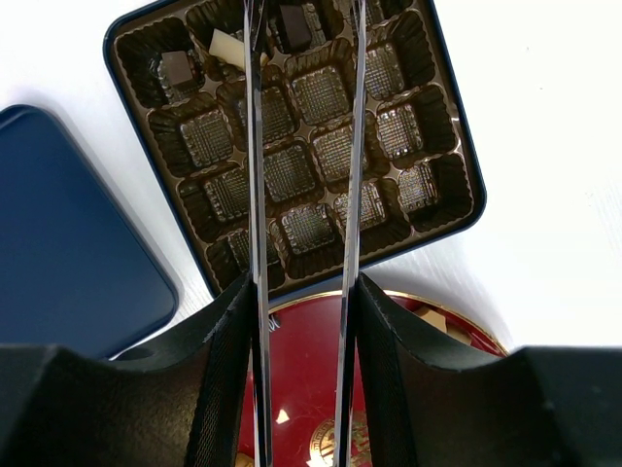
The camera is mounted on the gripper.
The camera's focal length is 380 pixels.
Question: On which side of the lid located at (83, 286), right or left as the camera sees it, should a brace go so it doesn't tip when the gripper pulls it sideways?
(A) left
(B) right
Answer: (B)

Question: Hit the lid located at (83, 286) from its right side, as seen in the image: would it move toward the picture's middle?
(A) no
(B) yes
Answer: (A)

